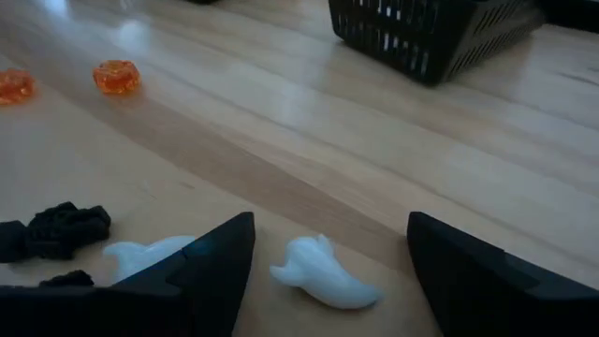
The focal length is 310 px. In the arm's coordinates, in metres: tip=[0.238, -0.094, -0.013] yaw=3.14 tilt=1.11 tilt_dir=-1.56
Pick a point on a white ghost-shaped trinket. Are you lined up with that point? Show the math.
White ghost-shaped trinket: pixel (322, 271)
Where the gripper would land, going straight down: (331, 231)
Gap right in the image ≈ -0.004 m
Gap up in the image ≈ -0.019 m
Image right, in the arm's axes = (cos(yaw), sin(yaw)) = (cos(3.14), sin(3.14)) = (-1.000, 0.002)
Image up, in the arm's axes = (-sin(yaw), cos(yaw)) = (-0.002, -1.000)
Move = gap right × image right + gap up × image up = -0.004 × (-1.000, 0.002) + (-0.019) × (-0.002, -1.000) = (0.004, 0.019) m
New position = tip + move = (0.238, -0.094) + (0.004, 0.019) = (0.242, -0.075) m
Distance to move = √(0.004² + 0.019²) = 0.019 m
Lined up (within 0.02 m)? 0.019 < 0.02, so yes
